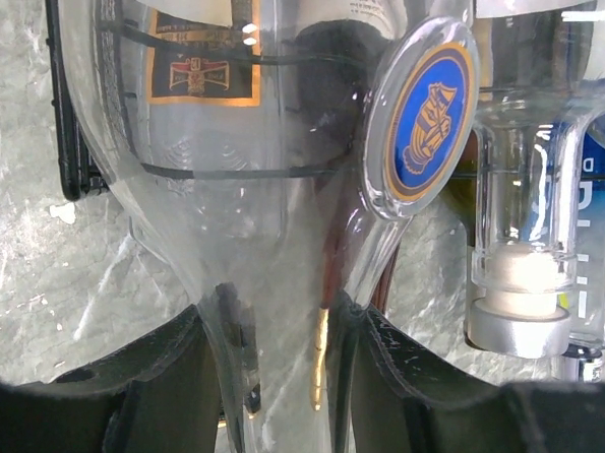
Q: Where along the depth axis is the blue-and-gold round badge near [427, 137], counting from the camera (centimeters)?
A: Approximately 8.2 cm.
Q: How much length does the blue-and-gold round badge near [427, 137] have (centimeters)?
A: It comes to about 2.9 cm.
